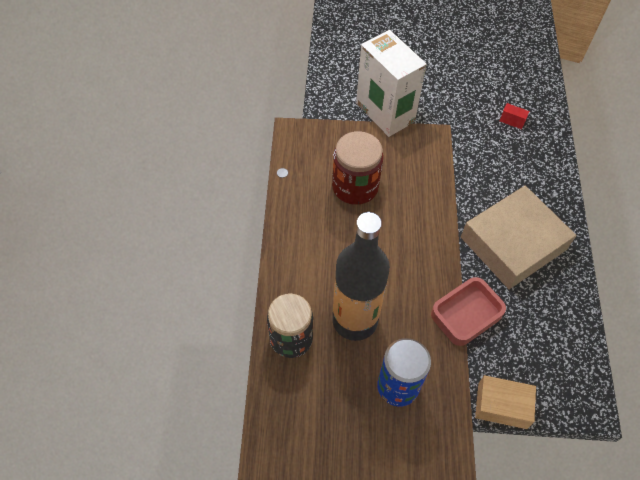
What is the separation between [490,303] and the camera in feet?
3.668

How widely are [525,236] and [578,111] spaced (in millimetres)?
1633

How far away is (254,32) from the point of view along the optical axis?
9.018ft

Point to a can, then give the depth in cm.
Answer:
(403,371), 93.1 cm

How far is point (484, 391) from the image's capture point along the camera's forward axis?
1006mm

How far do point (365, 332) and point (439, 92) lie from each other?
0.570 m

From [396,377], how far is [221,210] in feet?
4.830

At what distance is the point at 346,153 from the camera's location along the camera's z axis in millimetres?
1136

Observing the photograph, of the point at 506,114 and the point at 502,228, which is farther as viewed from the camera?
the point at 506,114

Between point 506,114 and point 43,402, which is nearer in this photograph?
point 506,114

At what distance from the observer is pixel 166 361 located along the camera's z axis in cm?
202.1

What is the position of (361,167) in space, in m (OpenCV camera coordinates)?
(0.070, -0.122, 1.123)

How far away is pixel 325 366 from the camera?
1061 mm

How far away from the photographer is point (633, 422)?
76.58 inches

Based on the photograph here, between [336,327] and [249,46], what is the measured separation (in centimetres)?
189.9

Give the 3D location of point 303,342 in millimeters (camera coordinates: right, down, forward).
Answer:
(-25, 157, 1023)

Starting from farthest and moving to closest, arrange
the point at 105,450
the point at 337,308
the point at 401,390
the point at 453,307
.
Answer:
the point at 105,450
the point at 453,307
the point at 337,308
the point at 401,390

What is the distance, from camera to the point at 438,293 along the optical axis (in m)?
1.130
